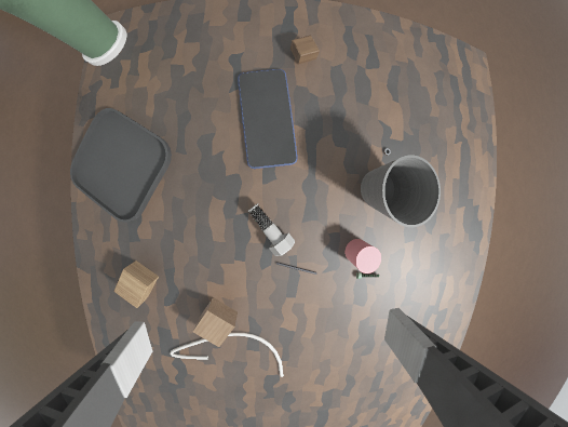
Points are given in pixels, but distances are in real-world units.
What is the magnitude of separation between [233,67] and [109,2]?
4.123 ft

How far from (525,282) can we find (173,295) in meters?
1.983

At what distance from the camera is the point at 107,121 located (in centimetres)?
34.0

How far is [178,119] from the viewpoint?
35.4 cm

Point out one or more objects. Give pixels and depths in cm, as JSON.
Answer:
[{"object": "block", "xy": [216, 322], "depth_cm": 34.6}, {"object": "phone", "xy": [267, 119], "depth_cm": 35.8}, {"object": "cylinder", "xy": [363, 255], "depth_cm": 34.6}, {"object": "cup", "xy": [403, 190], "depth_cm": 36.5}, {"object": "bolt", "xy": [272, 231], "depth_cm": 35.9}]

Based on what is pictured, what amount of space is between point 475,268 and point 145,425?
827 millimetres

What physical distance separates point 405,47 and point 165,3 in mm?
429

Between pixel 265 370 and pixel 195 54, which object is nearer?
pixel 195 54

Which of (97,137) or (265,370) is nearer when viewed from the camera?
(97,137)

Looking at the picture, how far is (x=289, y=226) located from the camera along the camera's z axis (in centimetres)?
38.6

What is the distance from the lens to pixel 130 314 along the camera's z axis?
382 mm

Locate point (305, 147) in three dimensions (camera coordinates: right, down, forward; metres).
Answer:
(0.032, -0.097, 0.374)

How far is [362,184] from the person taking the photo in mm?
379

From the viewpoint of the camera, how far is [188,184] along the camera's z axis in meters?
0.367

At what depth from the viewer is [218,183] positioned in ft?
1.215

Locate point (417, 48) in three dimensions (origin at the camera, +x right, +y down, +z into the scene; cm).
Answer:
(24.8, -30.2, 36.8)

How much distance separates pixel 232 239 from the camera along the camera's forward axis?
1.250ft
